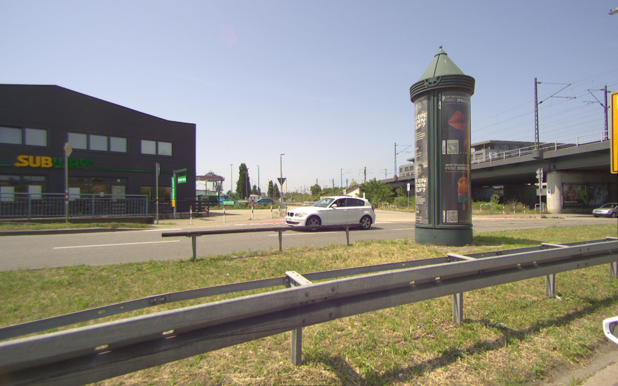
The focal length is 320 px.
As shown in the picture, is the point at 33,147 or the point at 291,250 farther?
the point at 33,147

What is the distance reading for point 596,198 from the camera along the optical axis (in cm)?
3846

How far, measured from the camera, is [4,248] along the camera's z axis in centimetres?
772

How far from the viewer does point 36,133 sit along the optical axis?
66.1 feet

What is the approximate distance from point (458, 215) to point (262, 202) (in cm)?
4857

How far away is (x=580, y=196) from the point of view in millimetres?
37650

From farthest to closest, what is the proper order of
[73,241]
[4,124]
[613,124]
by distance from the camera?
1. [4,124]
2. [613,124]
3. [73,241]

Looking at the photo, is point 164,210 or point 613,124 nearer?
point 613,124

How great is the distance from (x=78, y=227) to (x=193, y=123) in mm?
16605

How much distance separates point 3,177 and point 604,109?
3091 cm

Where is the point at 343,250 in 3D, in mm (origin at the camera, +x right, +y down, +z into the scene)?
(769, 1272, 7620)

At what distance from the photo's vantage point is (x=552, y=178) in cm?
3684

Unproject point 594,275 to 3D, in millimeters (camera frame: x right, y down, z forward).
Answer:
(4906, 1336, 5499)

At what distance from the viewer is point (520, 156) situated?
3943cm

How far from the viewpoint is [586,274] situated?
560cm

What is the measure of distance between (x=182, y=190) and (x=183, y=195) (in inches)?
116

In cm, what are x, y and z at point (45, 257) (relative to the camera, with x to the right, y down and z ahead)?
(-565, 127, 673)

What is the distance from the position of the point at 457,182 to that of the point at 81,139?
78.4ft

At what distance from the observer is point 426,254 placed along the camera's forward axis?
686cm

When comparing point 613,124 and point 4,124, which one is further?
point 4,124

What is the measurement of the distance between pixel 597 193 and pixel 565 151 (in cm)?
1022

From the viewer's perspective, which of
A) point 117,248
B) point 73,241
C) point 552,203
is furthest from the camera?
point 552,203

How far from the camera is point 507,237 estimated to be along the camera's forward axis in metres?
9.36
